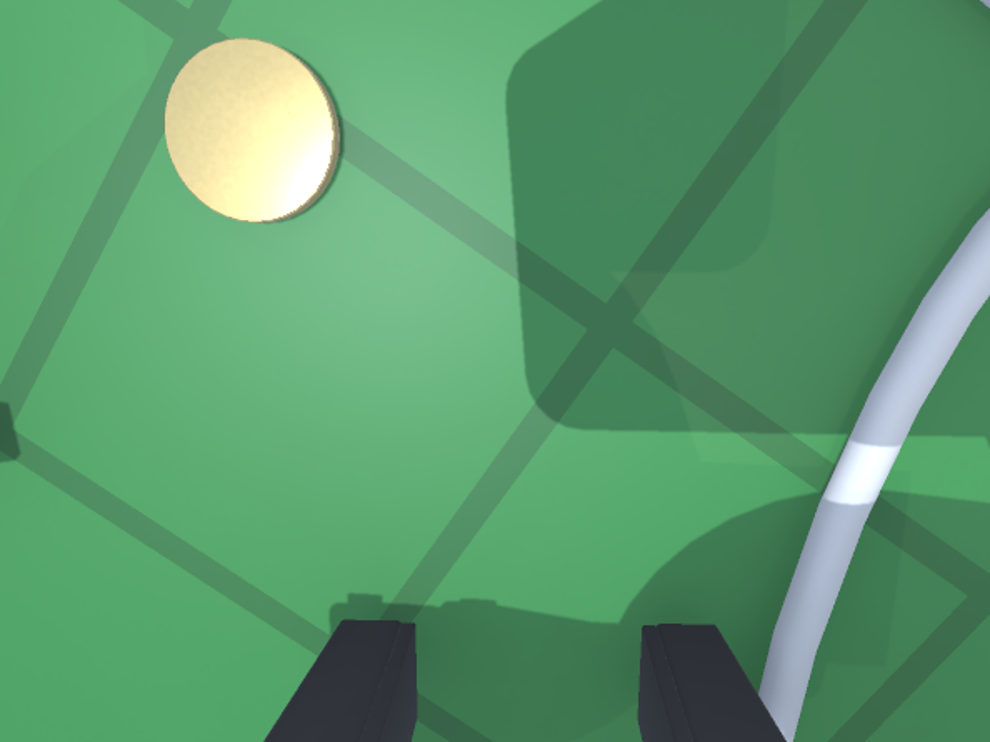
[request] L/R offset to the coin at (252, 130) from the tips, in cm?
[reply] 3.2 centimeters to the left
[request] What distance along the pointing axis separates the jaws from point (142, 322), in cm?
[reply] 0.6 centimeters
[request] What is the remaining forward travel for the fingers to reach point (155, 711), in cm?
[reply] 0.7 centimeters
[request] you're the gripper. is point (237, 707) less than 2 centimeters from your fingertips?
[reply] Nope
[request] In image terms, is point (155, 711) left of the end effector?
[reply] Yep
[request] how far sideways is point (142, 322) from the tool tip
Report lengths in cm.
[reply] 4.9 centimeters to the left
